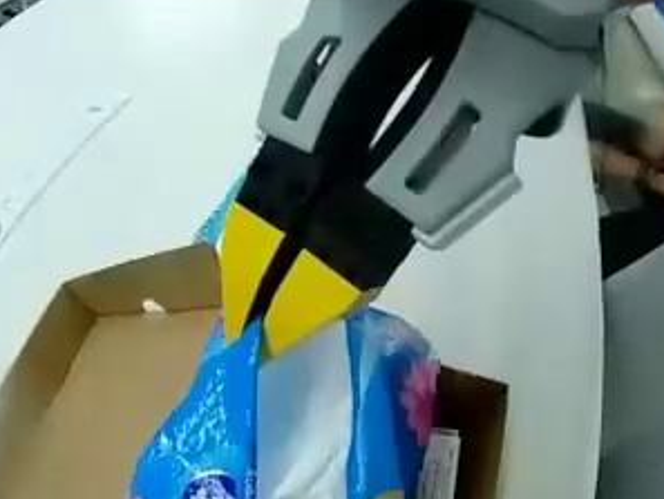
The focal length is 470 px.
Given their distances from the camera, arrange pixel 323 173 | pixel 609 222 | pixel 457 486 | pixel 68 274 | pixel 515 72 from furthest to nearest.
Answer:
1. pixel 609 222
2. pixel 68 274
3. pixel 457 486
4. pixel 323 173
5. pixel 515 72

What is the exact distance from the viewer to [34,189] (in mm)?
438

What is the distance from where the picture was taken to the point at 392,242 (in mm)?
121

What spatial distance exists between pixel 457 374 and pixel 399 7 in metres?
0.179

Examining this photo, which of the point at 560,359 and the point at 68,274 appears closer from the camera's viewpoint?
the point at 560,359

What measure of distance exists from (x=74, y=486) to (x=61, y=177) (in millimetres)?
350

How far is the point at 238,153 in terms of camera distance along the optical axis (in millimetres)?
469

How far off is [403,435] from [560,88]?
10.8 centimetres

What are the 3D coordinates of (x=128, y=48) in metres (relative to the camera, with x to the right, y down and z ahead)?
(-0.315, -0.321, 0.639)

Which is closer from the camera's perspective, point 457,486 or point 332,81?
point 332,81

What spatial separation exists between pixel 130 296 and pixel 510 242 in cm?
32.0

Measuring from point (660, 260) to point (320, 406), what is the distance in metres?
0.360

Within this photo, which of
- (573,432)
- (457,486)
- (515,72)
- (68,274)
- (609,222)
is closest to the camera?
(515,72)

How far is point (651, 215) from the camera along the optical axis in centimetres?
81.0

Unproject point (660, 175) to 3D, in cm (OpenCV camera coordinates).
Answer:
(70.9, -18.7, 84.3)

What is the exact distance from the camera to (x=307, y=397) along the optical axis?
133mm

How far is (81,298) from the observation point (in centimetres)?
31.1

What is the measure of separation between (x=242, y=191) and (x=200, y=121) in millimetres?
410

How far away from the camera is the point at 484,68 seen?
10.7 centimetres

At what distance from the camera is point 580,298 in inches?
14.67

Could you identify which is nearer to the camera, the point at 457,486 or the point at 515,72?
the point at 515,72

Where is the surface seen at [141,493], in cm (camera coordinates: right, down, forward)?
(-5.5, 6.7, 11.2)

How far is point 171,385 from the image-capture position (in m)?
0.228
